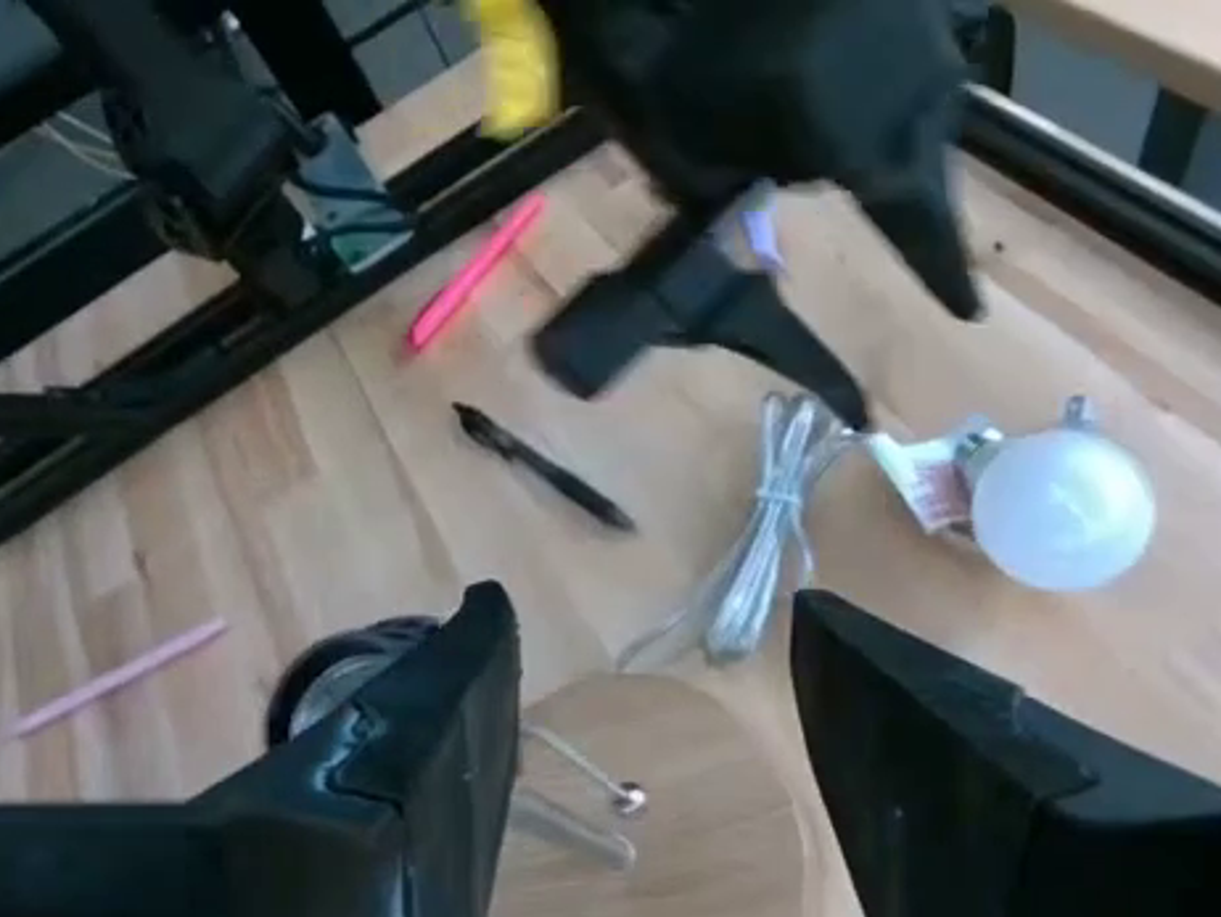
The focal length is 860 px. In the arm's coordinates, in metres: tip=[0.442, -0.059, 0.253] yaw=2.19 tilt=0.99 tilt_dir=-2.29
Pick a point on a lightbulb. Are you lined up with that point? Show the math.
Lightbulb: pixel (1066, 511)
Going straight down, the gripper lands at: (827, 885)
Offset right in the picture ≈ 0.102 m
Offset up in the picture ≈ 0.116 m
Picture right, in the arm's axes = (cos(yaw), sin(yaw)) = (cos(2.19), sin(2.19)) = (-0.580, 0.814)
Picture up, in the arm's axes = (-sin(yaw), cos(yaw)) = (-0.814, -0.580)
Move = offset right × picture right + offset up × picture up = 0.102 × (-0.580, 0.814) + 0.116 × (-0.814, -0.580) = (-0.154, 0.016) m
Target = tip + move = (0.442, -0.059) + (-0.154, 0.016) = (0.288, -0.043) m
Length of the move = √((-0.154)² + 0.016²) = 0.155 m
Lined up (within 0.02 m)? 0.155 ≥ 0.02, so no
